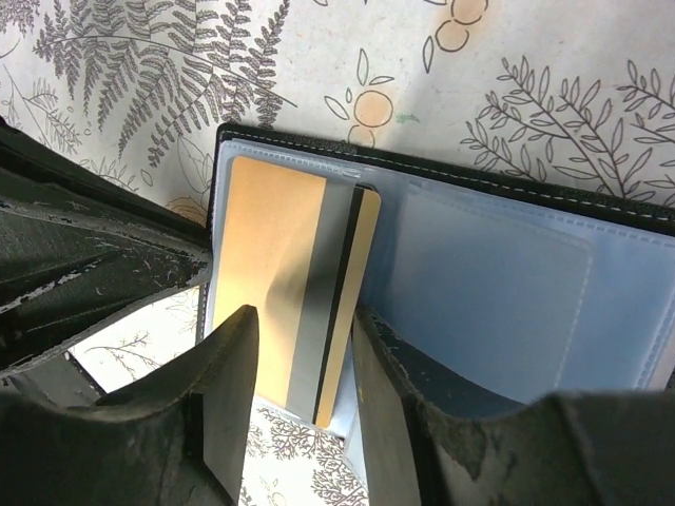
Operator: Can you tell how far the card holder located at column 529, row 295 is from the camera?
Robot: Around 12.3 centimeters.
Operator: Estimate how far from the lens the tan credit card located at column 276, row 242 is.
Robot: The depth is 15.0 centimeters.
Operator: So how far away from us is the spot at pixel column 147, row 350 in this picture?
Robot: 21.8 centimeters, roughly.
Operator: Let me know the depth of the spot at pixel column 621, row 358.
Robot: Depth: 11.4 centimeters.
Operator: Does the spot at pixel column 258, row 120 or the spot at pixel column 40, row 91 sit farther from the camera?
Robot: The spot at pixel column 40, row 91 is further away.
Operator: How far is the card holder located at column 529, row 295 from the tan credit card located at column 276, row 242?
Robot: Close to 7.7 centimeters.
Operator: Which one is deeper in the image, the spot at pixel column 113, row 115 or the spot at pixel column 232, row 347?
Robot: Farther: the spot at pixel column 113, row 115
